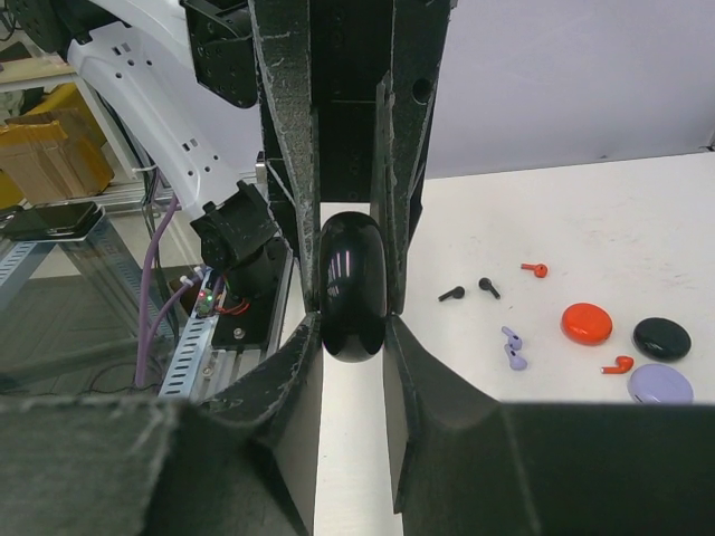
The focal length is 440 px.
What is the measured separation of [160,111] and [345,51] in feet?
1.093

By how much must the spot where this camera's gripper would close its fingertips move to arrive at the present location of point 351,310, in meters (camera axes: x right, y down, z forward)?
(-0.001, -0.006, -0.023)

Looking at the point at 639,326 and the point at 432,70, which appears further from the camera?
the point at 639,326

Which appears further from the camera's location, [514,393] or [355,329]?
[514,393]

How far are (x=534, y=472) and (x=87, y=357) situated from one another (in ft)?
3.443

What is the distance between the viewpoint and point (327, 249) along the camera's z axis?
0.134 metres

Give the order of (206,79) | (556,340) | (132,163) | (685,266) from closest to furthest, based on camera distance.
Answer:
1. (206,79)
2. (556,340)
3. (685,266)
4. (132,163)

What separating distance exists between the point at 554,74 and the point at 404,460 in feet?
2.464

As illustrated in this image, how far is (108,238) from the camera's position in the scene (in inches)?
31.05

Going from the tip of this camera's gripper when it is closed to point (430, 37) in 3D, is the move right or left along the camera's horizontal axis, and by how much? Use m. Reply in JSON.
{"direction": "right", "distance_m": 0.027}

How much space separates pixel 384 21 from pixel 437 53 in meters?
0.026

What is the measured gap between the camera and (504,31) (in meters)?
0.641

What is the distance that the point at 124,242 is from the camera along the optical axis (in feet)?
2.807

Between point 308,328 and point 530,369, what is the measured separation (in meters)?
0.380

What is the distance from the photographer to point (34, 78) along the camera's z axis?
1.655 metres

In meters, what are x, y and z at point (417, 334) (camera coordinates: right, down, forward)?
(0.066, 0.072, 0.495)

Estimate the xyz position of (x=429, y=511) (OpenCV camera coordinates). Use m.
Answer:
(0.011, 0.039, 0.069)

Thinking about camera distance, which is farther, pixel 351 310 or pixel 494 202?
pixel 494 202

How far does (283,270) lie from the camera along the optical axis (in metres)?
0.593

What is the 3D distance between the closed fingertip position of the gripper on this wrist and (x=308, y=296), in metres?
0.018

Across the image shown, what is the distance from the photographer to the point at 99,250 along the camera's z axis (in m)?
0.776

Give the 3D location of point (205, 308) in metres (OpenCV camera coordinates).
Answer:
(-0.203, 0.050, 0.571)

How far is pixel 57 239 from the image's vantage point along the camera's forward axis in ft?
2.377

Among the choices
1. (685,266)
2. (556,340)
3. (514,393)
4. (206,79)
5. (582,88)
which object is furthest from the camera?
(582,88)

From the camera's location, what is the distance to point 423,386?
0.085m

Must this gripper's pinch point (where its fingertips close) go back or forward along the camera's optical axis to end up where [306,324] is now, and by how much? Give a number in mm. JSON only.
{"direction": "back", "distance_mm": 19}

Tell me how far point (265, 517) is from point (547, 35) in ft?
2.480
